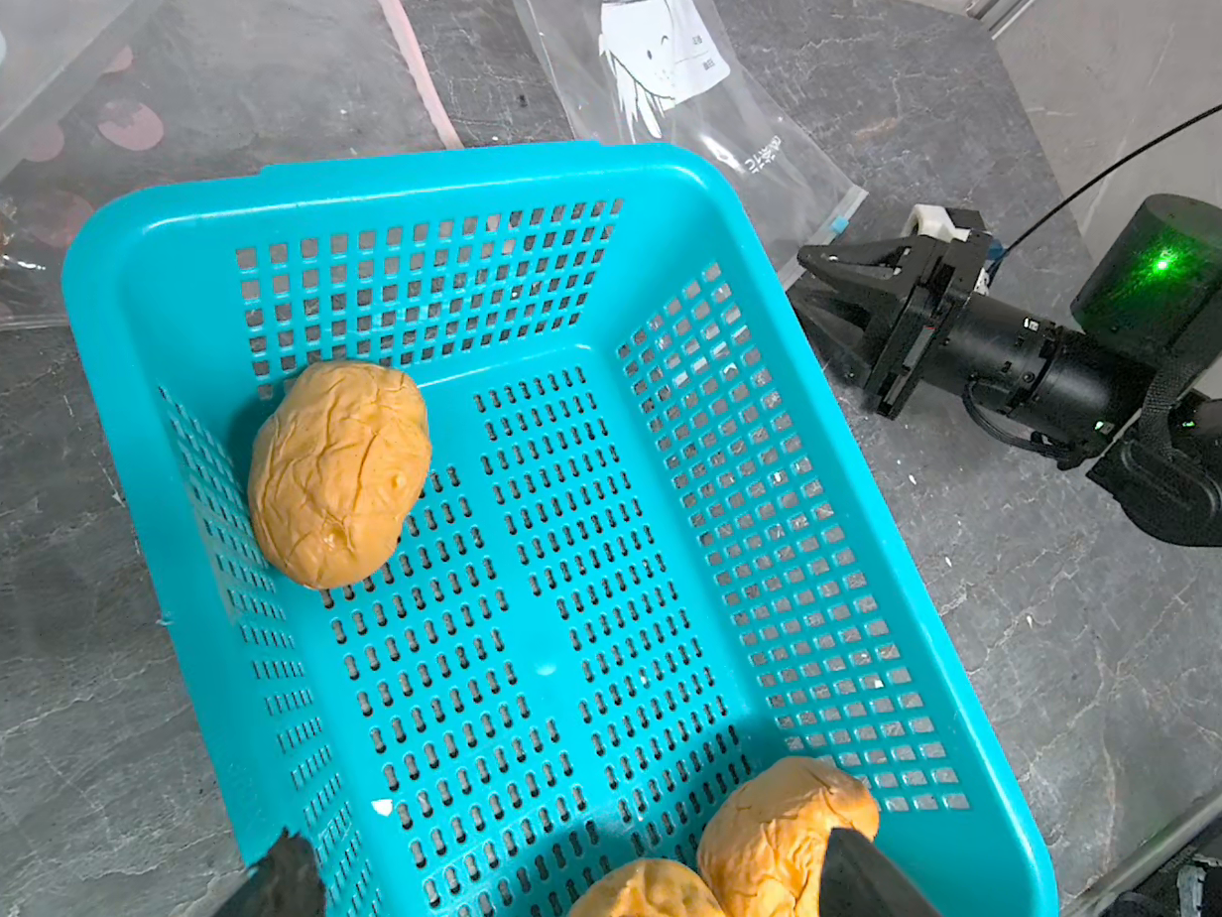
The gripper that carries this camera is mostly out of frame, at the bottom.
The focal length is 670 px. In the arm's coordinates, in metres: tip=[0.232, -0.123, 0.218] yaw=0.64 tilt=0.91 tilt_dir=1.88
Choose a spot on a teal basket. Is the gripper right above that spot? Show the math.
Teal basket: at (365, 174)
Going straight down, the gripper lands at: (381, 817)
Error right in the image ≈ -0.040 m
Error up in the image ≈ 0.198 m
Image right, in the arm's axes = (cos(yaw), sin(yaw)) = (cos(0.64), sin(0.64)) = (0.802, 0.597)
Image up, in the arm's axes = (-sin(yaw), cos(yaw)) = (-0.597, 0.802)
Move = error right · image right + error up · image up = -0.040 · (0.802, 0.597) + 0.198 · (-0.597, 0.802) = (-0.150, 0.135) m
New position = tip + move = (0.232, -0.123) + (-0.150, 0.135) = (0.082, 0.012) m
Distance to move = √((-0.150)² + 0.135²) = 0.202 m
Lined up (within 0.02 m)? 0.202 ≥ 0.02, so no
